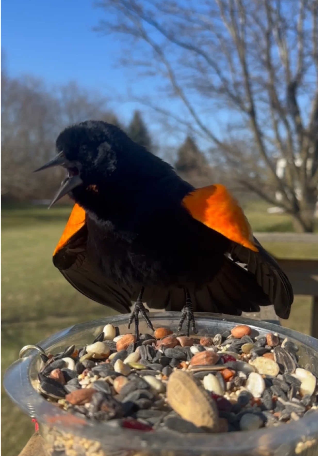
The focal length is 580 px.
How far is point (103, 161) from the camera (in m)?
0.341
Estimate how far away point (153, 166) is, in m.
0.366
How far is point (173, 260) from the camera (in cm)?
34.5
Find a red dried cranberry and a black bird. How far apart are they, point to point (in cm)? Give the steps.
Red dried cranberry: at (135, 425), depth: about 23.9 cm
Black bird: at (157, 234), depth: about 34.1 cm
Offset across the image: about 7.8 cm
Depth offset = 34.1 - 23.9 = 10.2 cm
Total distance = sqrt(offset across the image^2 + depth offset^2) = sqrt(7.8^2 + 10.2^2) = 12.8 cm
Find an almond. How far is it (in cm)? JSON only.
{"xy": [191, 401], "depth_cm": 24.6}
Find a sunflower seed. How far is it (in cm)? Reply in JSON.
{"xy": [284, 360], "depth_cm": 30.1}
